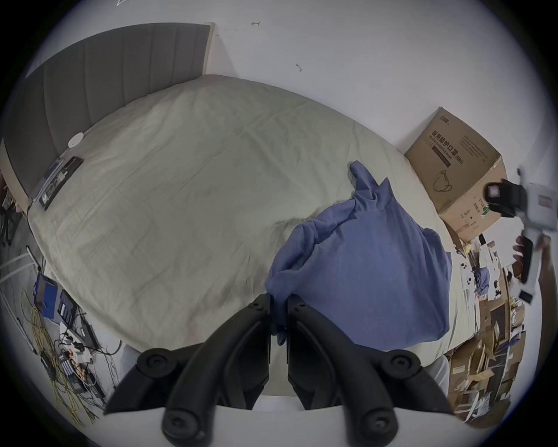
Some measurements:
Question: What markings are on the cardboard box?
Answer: It has dark printed writing and a small printed picture on its side.

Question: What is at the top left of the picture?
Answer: It is a dark grey padded headboard.

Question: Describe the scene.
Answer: A robot's black gripper is holding or touching a piece of blue fabric on a large bed with a pale sheet. The bed has a dark grey headboard, and a cardboard box stands beyond it on the right. Cables and electronics lie on the floor at the left, and part of another robotic device shows at the right edge.

Question: distance from camera to the point at (192, 166)?
Answer: 10.2 inches

Question: For this image, is the camera closer to the point at (349, 161) or not, when compared with the point at (347, 274)?
Answer: No

Question: How far off is the wide bed at (186, 188) from whoever took this picture?
Answer: 9.1 inches

